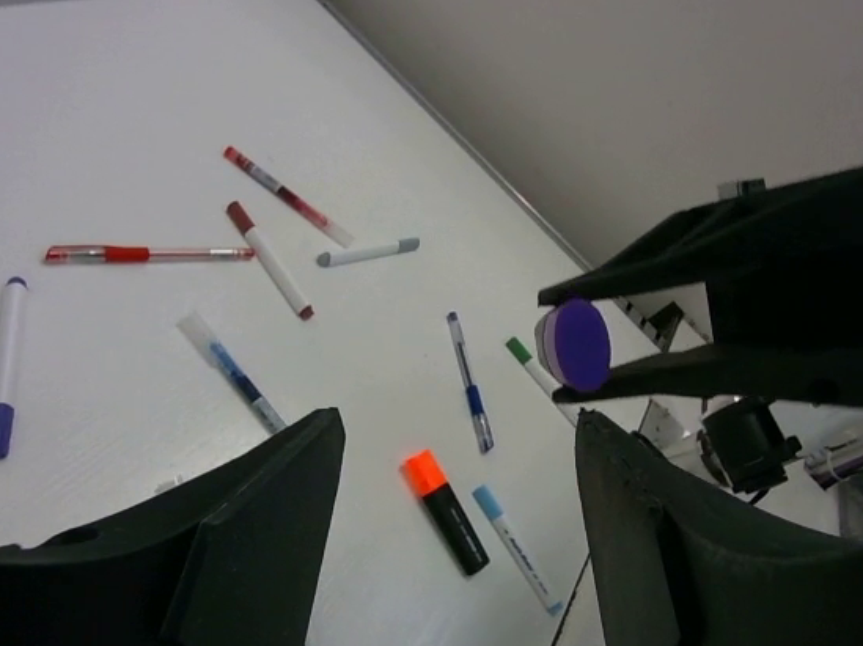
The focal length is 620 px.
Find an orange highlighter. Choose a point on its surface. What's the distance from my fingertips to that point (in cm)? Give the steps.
Where the fingertips would meet: pixel (452, 423), depth: about 14.9 cm
Orange highlighter: pixel (423, 472), depth: about 49.9 cm
Ahead = object depth - fingertip depth = 49.9 - 14.9 = 35.0 cm
Right of the fingertips: about -4.0 cm
Down from the fingertips: about 8.4 cm
Straight-line distance = sqrt(ahead^2 + right^2 + down^2) = sqrt(35.0^2 + (-4.0)^2 + 8.4^2) = 36.2 cm
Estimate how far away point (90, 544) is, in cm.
6.9
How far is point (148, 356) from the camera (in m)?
0.43
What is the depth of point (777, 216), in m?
0.18
